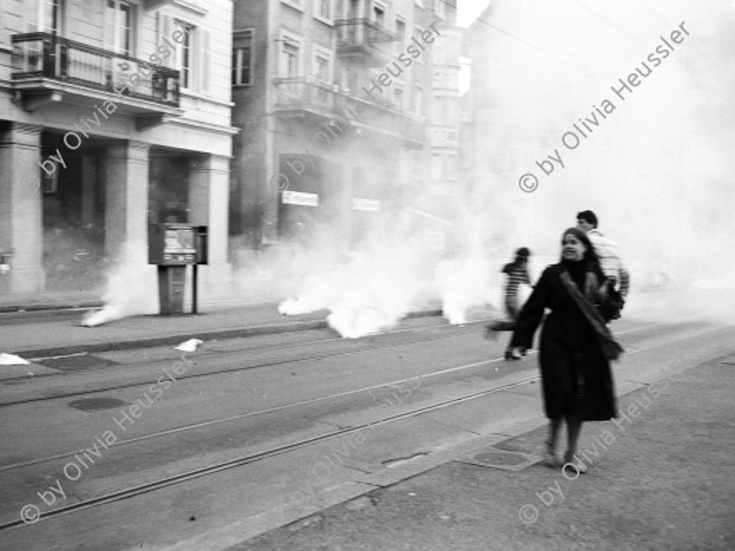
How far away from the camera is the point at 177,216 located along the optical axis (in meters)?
23.2

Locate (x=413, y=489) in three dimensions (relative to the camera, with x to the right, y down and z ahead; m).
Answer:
(0.28, 1.30, 4.61)

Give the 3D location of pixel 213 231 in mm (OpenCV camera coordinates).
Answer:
(-4646, -1318, 22892)

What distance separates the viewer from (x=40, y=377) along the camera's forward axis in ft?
27.7

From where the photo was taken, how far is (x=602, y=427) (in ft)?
21.3

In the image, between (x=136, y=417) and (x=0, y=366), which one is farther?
(x=0, y=366)

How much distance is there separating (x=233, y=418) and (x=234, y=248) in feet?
60.6

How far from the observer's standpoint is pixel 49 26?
56.6 feet

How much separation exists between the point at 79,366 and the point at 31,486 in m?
4.65

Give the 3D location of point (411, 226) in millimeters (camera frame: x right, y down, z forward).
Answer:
(1084, -1203, 18610)

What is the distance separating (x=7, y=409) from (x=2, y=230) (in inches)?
436

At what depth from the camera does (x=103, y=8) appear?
1883 cm

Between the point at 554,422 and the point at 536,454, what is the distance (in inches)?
15.9

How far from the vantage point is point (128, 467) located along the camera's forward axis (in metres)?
5.27

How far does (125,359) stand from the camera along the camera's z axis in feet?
32.5

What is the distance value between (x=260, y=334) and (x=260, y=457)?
734 centimetres

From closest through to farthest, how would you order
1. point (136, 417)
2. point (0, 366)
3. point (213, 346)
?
point (136, 417)
point (0, 366)
point (213, 346)

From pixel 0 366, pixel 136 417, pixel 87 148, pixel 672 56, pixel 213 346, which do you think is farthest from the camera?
pixel 87 148

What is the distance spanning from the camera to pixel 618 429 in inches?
251

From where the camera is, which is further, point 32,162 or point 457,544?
point 32,162

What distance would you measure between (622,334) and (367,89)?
8635 millimetres

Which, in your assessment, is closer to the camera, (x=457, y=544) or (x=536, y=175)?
(x=457, y=544)

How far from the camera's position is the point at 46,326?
1199 centimetres
